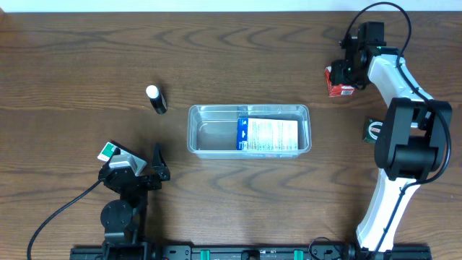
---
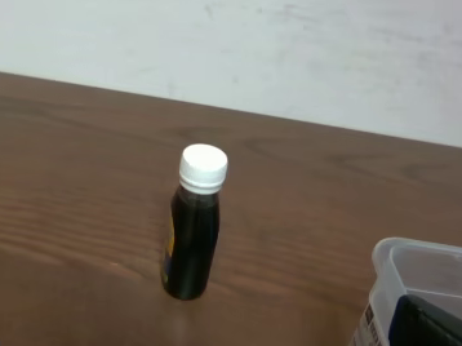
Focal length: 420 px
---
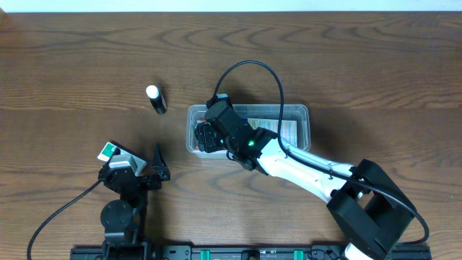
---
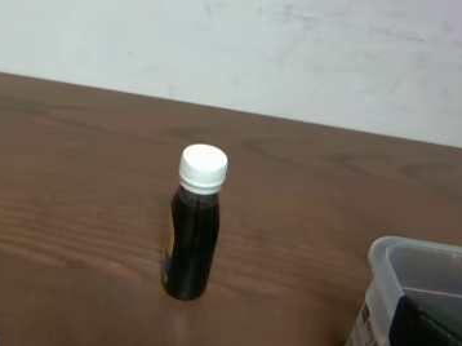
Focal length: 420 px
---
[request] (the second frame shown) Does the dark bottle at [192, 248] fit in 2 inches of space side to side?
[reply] yes
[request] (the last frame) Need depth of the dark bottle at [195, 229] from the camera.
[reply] approx. 10.9 inches
